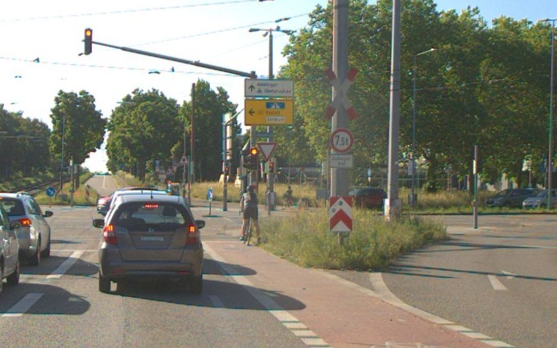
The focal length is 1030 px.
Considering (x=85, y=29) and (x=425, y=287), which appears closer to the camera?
(x=425, y=287)

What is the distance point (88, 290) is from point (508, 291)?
287 inches

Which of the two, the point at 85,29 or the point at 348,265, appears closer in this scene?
the point at 348,265

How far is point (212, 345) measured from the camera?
422 inches

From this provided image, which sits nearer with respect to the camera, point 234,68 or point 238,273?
point 238,273

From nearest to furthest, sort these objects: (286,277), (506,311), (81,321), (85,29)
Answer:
(81,321) < (506,311) < (286,277) < (85,29)

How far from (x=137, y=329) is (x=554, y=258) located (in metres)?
18.0

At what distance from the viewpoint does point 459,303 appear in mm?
15909

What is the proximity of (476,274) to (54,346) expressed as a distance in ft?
44.1

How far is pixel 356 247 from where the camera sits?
76.3ft

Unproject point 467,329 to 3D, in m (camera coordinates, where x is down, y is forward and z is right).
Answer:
(1.78, 12.61, 2.25)

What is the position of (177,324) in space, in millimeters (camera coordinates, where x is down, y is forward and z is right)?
(1719, 12285, -1219)

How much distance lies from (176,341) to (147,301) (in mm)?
4015

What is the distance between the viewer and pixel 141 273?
52.1ft

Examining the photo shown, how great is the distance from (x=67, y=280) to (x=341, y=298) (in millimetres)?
5013

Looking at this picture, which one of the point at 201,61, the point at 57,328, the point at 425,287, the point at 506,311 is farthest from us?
the point at 201,61

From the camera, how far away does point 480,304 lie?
52.4ft

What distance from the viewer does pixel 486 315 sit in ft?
47.6

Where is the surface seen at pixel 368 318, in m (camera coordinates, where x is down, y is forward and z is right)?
(1.78, 13.52, 1.16)

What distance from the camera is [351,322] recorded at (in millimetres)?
12968

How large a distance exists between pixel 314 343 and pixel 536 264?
628 inches

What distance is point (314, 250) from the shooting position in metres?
23.5

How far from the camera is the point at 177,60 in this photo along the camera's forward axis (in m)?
38.8
